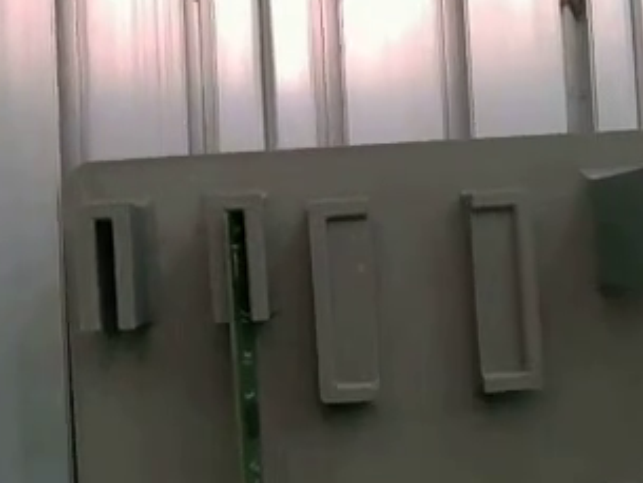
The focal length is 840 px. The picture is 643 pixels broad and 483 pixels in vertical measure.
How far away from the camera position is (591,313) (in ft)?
0.840

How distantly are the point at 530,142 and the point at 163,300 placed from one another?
0.397ft

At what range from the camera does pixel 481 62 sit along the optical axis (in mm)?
265

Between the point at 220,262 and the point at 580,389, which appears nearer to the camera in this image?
the point at 220,262

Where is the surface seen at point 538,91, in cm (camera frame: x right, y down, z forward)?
(6.9, -4.7, 26.5)

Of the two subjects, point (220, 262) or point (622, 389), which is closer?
point (220, 262)

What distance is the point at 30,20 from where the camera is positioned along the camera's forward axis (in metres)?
0.257

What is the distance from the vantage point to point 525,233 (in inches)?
9.62

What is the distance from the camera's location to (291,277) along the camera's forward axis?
249 mm

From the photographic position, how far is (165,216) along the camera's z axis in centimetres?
24.9

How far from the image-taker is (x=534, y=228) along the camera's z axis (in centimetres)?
25.5

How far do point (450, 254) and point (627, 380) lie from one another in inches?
2.63

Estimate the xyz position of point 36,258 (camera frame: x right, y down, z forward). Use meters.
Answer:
(-0.087, 0.005, 0.254)

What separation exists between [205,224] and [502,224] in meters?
0.088

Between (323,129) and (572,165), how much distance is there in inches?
3.04

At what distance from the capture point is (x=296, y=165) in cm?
25.1

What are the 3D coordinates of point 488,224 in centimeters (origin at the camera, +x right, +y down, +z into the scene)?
(4.9, -0.5, 24.6)

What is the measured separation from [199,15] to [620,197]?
140mm

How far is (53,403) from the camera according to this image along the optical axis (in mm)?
253

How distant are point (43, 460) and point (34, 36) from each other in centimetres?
13.1
